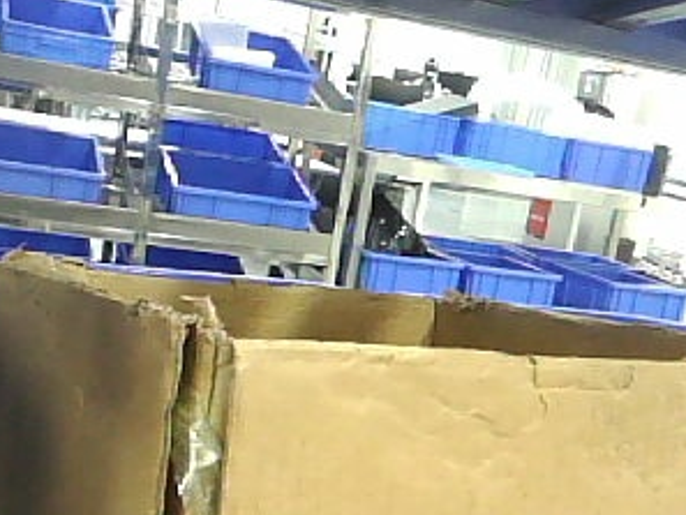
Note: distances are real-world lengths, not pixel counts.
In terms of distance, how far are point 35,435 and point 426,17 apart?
63.2 cm

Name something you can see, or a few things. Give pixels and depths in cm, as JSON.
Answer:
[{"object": "large box", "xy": [495, 481], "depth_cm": 43.4}]

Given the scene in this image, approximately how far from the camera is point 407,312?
2.461 ft

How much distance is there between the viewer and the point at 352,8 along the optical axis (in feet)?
3.27

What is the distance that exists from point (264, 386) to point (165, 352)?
0.04 m

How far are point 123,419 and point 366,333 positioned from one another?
350 mm

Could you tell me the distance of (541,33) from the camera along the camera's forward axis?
103.8cm

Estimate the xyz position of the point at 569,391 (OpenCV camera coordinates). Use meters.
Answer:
(0.094, 0.056, 0.470)

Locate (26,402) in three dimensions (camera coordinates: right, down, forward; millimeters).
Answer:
(-142, 66, 511)

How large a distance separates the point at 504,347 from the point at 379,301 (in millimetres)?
93

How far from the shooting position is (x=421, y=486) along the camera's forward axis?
1.357 ft

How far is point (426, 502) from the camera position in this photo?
416mm

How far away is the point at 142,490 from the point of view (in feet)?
1.29

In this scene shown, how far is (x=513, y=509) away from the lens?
0.44m

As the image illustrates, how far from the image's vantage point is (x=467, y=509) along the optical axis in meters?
0.43
